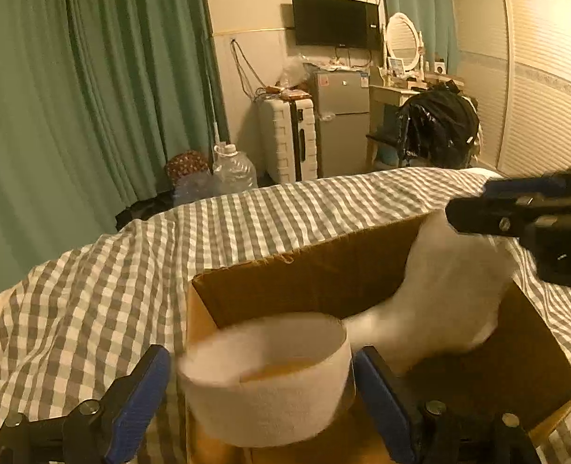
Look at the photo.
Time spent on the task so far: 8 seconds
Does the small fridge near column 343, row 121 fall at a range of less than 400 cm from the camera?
Yes.

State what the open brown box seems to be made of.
Cardboard

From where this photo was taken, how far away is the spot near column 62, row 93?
~108 cm.

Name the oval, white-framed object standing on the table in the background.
A vanity mirror

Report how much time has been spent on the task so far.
8 seconds have been spent on the task so far.

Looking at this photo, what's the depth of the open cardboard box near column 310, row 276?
~22 cm.

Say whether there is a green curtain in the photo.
Yes, there is a green curtain on the left.

